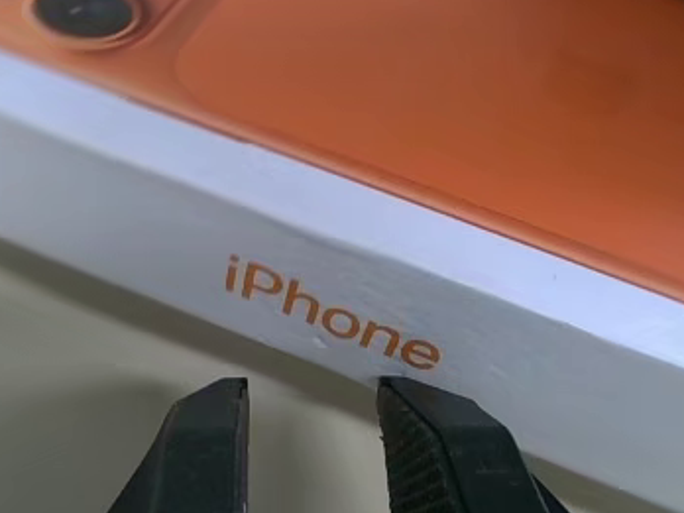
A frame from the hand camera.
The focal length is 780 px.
Prompt: The spot at pixel (x=681, y=30) is how far from the camera (inches)? Number only.
Response: 5.7

Prompt: Is the spot at pixel (x=2, y=89) set back farther from the camera than the spot at pixel (x=683, y=34)? Yes or no?
Response: no

Prompt: From the camera, how far is the spot at pixel (x=384, y=358) (inches)? Number only.
Response: 4.0

Prompt: distance camera the spot at pixel (x=561, y=262)
Measure in inches. Number only.
Response: 3.8

Prompt: Tell me how far into the scene the spot at pixel (x=480, y=303) sits, measured from the camera. Measure in inches. Number only.
Response: 3.6

